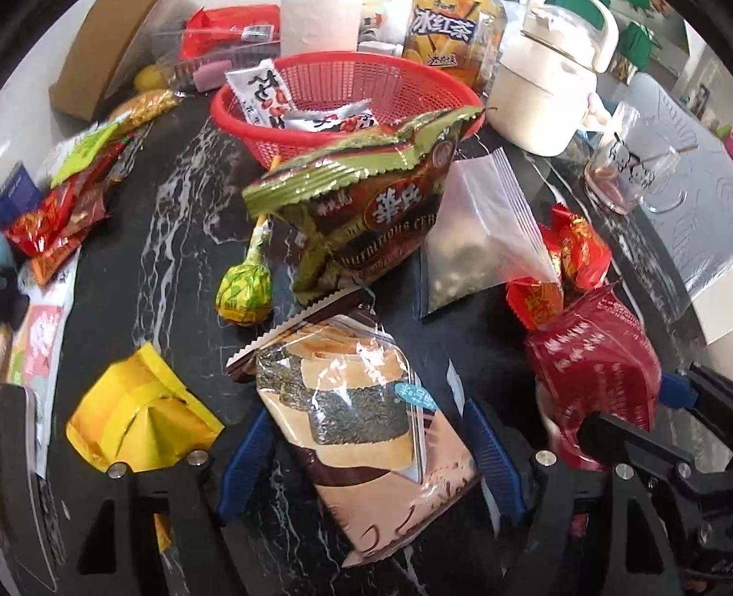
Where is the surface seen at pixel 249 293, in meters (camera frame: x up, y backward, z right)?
(0.002, -0.118, -0.048)

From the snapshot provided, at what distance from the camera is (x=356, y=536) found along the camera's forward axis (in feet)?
0.245

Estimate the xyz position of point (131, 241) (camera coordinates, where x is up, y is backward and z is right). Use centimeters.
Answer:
(4.1, -15.4, -15.7)

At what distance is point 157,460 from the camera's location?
2.86 inches

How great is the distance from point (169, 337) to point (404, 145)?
0.136 meters

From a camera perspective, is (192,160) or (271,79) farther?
(192,160)

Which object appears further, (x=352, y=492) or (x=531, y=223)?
(x=531, y=223)

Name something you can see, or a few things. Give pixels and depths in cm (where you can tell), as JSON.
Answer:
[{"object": "yellow pouch", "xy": [136, 422], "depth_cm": 7.5}, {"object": "green-wrapped lollipop", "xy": [243, 290], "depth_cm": 11.7}, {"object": "clear zip bag", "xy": [477, 231]}, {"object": "green-and-brown cereal bag", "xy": [375, 202], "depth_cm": 9.0}, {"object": "seaweed-snack packet", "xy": [365, 427], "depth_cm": 9.2}, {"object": "red basket", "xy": [419, 84], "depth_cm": 20.7}]

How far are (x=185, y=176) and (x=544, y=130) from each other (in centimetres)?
31.2

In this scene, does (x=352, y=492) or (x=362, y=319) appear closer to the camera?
(x=352, y=492)

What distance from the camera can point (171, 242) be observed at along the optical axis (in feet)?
0.510

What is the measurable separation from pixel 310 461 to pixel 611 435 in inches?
4.29

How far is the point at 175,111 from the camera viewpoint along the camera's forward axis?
247 millimetres

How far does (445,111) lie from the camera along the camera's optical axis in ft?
0.295

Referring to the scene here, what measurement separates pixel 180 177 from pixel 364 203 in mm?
184

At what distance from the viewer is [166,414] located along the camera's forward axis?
8.4cm

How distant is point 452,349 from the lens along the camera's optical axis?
0.140 m

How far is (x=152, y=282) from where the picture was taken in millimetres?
141
